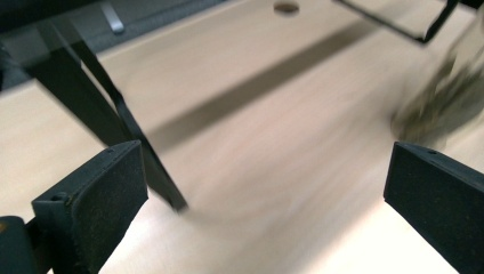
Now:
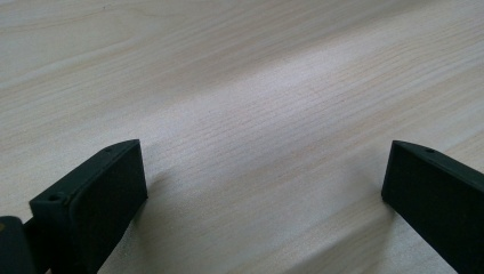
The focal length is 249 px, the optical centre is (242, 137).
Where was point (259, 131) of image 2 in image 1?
out of view
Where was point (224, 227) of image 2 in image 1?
out of view
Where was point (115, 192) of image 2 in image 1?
on the gripper
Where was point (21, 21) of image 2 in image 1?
out of view
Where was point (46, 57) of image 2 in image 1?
out of view
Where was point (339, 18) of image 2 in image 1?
[309, 238]
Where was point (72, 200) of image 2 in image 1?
on the gripper
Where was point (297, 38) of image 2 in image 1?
[287, 261]
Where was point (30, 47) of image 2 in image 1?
out of view
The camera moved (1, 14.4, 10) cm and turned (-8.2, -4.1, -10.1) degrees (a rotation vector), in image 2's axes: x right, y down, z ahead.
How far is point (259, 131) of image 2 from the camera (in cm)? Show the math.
Match in image 1: out of view, so can't triangulate
Depth by eye ~ 11.4 cm
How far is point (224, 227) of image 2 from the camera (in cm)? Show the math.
Match in image 1: out of view, so can't triangulate
Depth by eye ~ 9.6 cm
